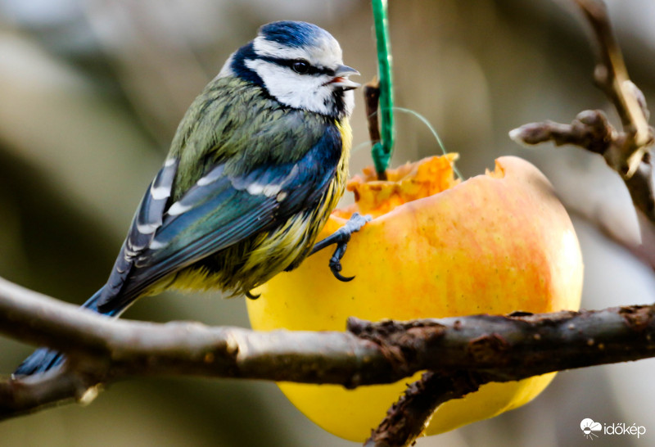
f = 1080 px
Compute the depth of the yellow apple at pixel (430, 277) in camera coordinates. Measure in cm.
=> Around 22.5 cm.
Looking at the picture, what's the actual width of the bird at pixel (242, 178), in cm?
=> 5.3 cm or so.
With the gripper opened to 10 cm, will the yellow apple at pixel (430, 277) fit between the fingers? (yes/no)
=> yes
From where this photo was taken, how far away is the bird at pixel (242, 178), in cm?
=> Estimated at 24.5 cm.
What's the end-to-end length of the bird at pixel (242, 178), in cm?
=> Around 10.5 cm long.
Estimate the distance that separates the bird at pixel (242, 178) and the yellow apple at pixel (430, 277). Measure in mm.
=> I get 50 mm.
